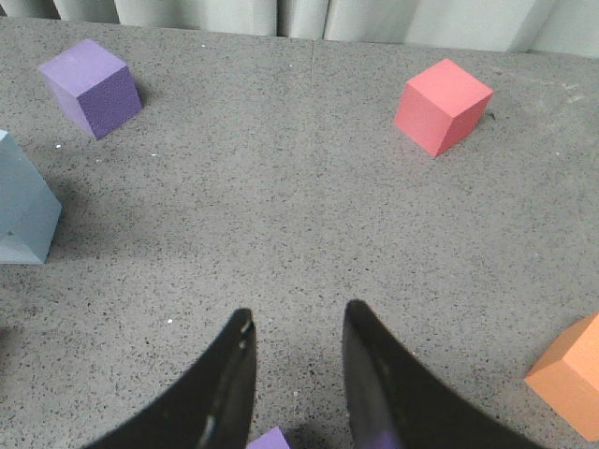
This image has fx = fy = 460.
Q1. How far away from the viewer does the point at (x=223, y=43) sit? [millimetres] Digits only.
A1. 564

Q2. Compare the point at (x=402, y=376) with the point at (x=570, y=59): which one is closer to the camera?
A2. point at (x=402, y=376)

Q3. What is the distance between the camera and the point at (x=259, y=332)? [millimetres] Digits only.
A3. 376

